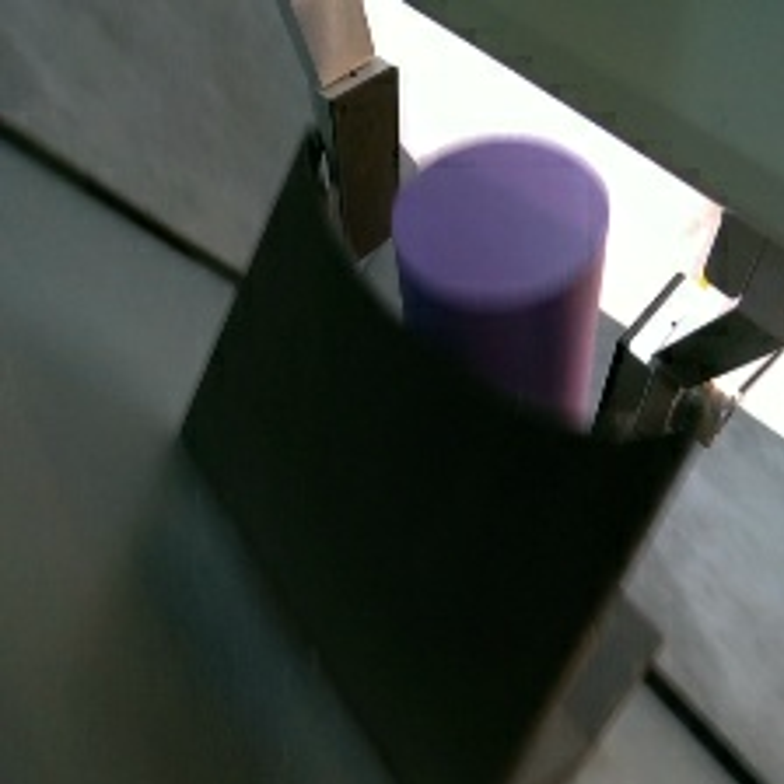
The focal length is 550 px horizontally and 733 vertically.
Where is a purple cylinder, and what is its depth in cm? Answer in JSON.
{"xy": [498, 243], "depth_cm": 11.8}
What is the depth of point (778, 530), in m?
0.34
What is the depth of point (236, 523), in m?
0.14
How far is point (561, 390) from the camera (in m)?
0.13
